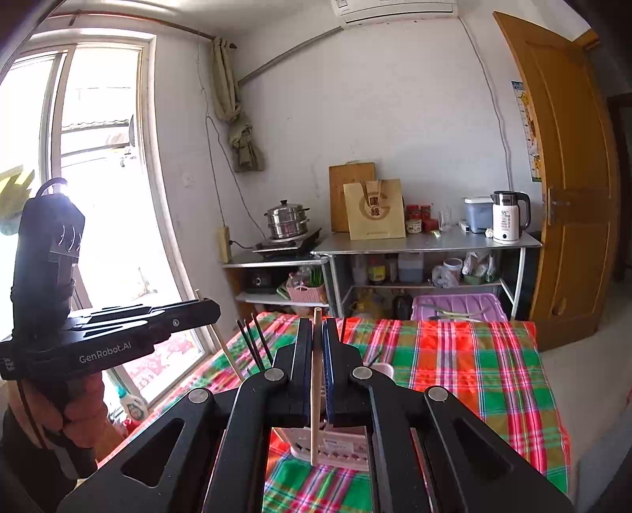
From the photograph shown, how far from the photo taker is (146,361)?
153.6 cm

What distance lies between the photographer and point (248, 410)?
61 millimetres

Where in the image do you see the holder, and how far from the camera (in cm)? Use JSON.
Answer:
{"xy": [344, 448], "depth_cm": 24.0}

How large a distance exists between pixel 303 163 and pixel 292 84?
622mm

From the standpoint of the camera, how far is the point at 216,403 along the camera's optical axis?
0.223ft

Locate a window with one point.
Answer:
(99,178)

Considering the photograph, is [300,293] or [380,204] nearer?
[380,204]

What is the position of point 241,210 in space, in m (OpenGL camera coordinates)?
(-0.515, 0.391, -1.652)

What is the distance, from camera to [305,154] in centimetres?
154.6

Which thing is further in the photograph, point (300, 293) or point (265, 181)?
point (265, 181)

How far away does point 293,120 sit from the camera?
58.37 inches

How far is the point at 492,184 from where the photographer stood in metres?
1.132

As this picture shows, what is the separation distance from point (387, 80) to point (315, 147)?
2.230ft

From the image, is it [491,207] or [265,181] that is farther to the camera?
[265,181]

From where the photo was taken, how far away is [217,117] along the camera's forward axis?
1.359 meters

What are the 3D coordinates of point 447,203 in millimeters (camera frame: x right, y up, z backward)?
(812, 374, -1297)

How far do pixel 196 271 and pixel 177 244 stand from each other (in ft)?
0.685

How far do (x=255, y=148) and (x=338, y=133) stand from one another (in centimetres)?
63.5

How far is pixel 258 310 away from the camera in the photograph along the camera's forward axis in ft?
5.787
